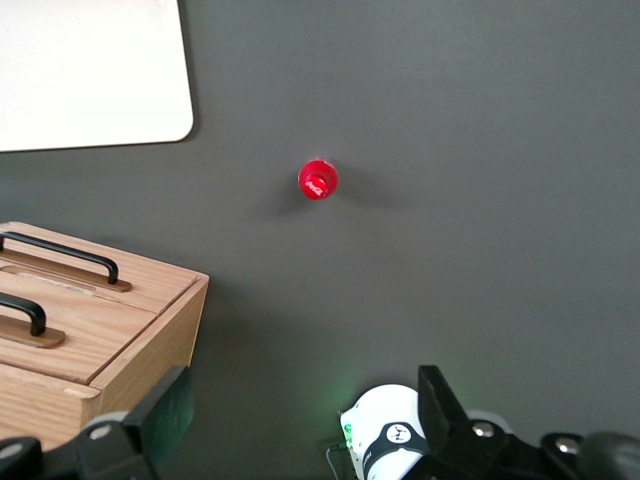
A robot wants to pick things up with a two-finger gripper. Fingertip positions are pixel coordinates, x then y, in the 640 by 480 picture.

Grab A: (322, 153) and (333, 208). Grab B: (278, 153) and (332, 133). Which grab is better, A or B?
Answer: A

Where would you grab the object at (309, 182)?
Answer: [[314, 161], [324, 203]]

